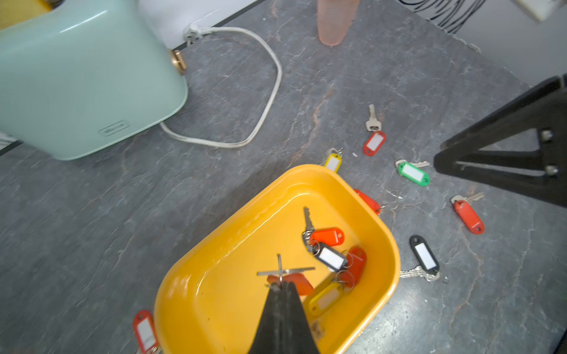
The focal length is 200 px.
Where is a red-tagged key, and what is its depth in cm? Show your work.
Location: (375, 143)
Edges: (365, 154), (383, 132)
Size in the image = √((383 - 365)² + (154 - 132)²) = 28 px
Physical size ≈ 4.9 cm
Depth = focal length · physical size / size in the image = 200 · 4.9 / 28 = 35.0 cm
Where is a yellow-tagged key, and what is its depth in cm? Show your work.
Location: (323, 300)
Edges: (310, 312), (341, 285)
Size in the image = √((341 - 310)² + (312 - 285)²) = 41 px
Physical size ≈ 5.0 cm
Depth = focal length · physical size / size in the image = 200 · 5.0 / 41 = 24.4 cm
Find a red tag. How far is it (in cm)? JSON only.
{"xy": [463, 208], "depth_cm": 28.6}
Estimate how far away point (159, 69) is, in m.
0.276
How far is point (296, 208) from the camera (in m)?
0.292
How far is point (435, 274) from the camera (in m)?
0.260
